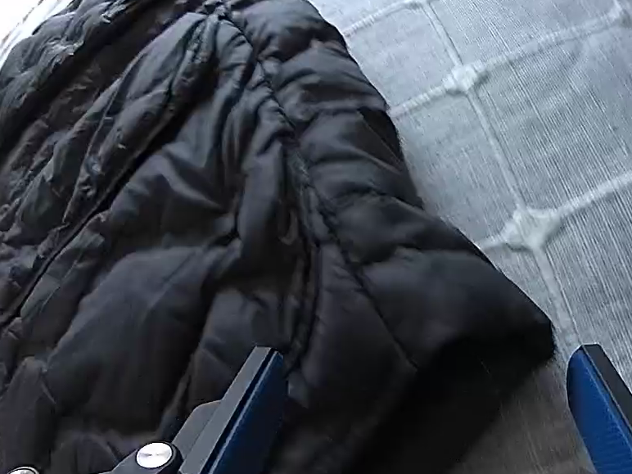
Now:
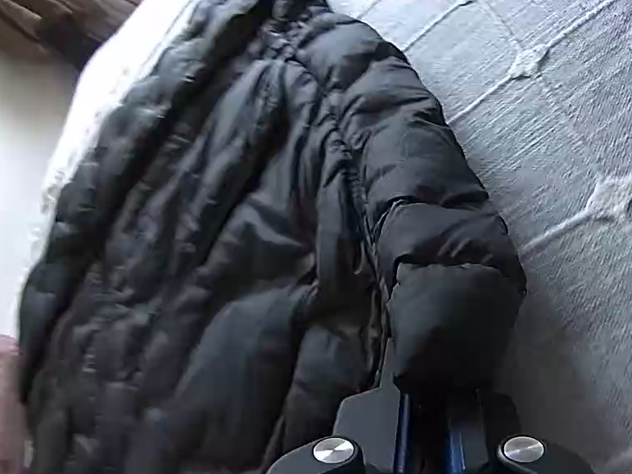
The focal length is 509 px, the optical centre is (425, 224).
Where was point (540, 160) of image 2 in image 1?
[462, 177]
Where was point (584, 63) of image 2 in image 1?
[523, 92]
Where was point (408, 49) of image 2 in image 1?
[345, 37]
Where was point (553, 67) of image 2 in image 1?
[491, 89]
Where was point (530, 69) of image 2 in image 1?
[467, 87]
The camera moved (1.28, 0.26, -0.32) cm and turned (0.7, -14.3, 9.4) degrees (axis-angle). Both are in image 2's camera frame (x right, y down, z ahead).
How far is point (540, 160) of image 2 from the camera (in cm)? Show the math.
Same point in image 1: (462, 177)
Lens distortion: small
With the camera's turn undone = (462, 177) rotated by (-0.7, 14.3, -9.4) degrees = (586, 165)
Disparity in x = 586 − 540 = 46 px
Pixels from centre = 586 − 425 = 161 px
Depth = (focal length × move right − pixels from centre × move ahead) / disparity = (509 × 1.28 − 161 × (-0.32)) / 46 = (651.52 − (-51.52)) / 46 = 703.04 / 46 = 15.3 cm
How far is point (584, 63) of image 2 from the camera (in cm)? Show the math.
Same point in image 1: (523, 92)
Lens distortion: too large to triangulate
Estimated depth ≈ 16.4 cm
